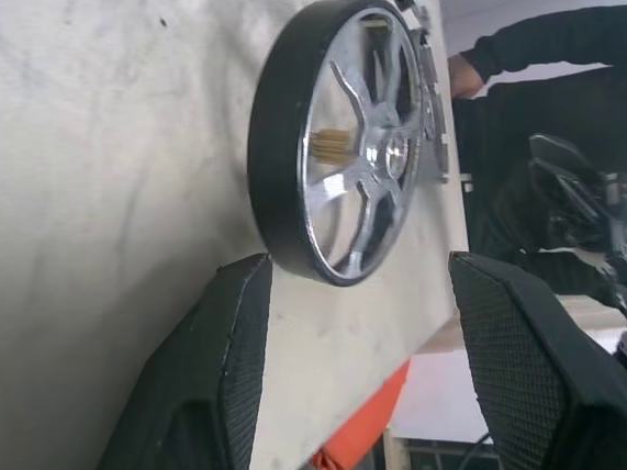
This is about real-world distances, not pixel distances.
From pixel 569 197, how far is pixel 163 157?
294mm

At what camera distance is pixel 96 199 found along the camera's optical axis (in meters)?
0.073

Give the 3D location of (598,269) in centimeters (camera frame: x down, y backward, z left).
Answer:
(2.8, -35.0, -23.1)

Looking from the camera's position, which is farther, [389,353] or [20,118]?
[389,353]

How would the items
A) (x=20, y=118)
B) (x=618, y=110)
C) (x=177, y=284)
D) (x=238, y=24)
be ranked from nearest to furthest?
(x=20, y=118), (x=177, y=284), (x=238, y=24), (x=618, y=110)

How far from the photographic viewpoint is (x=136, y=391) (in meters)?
0.064

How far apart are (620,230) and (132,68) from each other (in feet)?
1.064

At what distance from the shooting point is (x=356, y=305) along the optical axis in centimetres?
17.6

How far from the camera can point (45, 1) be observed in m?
0.067

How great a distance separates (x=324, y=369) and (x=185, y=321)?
0.080m

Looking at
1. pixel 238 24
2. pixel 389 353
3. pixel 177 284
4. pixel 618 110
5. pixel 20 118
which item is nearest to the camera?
pixel 20 118

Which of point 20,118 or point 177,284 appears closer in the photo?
point 20,118

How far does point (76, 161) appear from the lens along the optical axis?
0.071 meters

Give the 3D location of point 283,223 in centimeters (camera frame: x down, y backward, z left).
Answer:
(-0.3, -10.4, 0.7)

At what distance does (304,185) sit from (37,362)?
2.39 inches

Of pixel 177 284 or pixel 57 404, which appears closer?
pixel 57 404

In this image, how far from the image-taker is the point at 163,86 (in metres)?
0.088

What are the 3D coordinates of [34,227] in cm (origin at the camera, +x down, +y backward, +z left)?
(-0.1, -6.5, 4.2)

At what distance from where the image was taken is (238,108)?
0.109 meters

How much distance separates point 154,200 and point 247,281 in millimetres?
24

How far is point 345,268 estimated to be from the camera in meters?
0.126

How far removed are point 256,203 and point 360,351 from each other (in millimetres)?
97

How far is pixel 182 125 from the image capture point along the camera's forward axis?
92 mm
